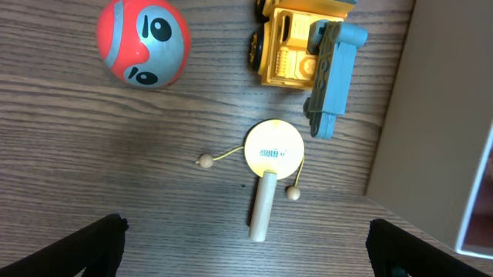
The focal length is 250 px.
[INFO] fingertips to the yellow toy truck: 10 centimetres.
